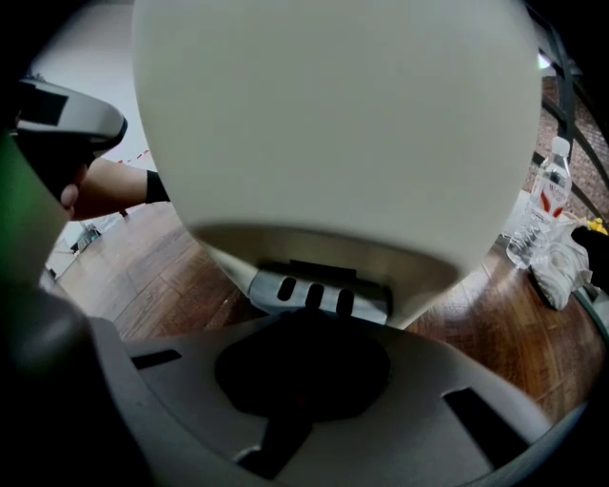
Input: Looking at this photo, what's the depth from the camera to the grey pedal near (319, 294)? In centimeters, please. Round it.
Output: It's about 11cm away.
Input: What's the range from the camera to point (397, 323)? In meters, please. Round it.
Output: Depth: 0.09m.
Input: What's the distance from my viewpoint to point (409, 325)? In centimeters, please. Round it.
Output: Close to 10cm.
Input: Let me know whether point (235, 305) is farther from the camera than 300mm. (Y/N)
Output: N.
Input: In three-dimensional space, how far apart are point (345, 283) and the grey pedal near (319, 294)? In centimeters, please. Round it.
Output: Somewhere around 2cm.
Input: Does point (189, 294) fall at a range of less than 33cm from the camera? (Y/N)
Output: Y.
